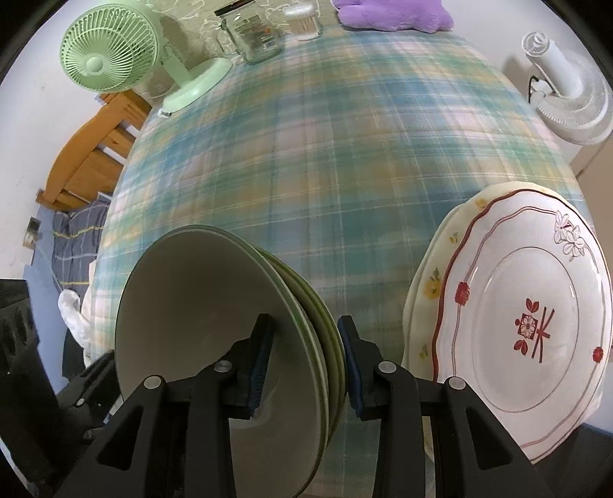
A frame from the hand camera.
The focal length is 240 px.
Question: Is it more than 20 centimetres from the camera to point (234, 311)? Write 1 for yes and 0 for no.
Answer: 0

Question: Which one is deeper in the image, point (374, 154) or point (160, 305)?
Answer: Point (374, 154).

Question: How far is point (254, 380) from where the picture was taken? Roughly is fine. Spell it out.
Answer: Seven centimetres.

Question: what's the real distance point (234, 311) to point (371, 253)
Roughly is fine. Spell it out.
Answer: Eleven centimetres.

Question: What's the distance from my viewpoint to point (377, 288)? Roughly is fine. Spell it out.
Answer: Sixteen centimetres.

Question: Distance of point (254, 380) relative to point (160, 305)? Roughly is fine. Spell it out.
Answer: Eight centimetres.

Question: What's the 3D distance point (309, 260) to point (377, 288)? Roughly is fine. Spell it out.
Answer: Six centimetres.

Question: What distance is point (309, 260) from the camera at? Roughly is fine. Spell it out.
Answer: Eighteen centimetres.

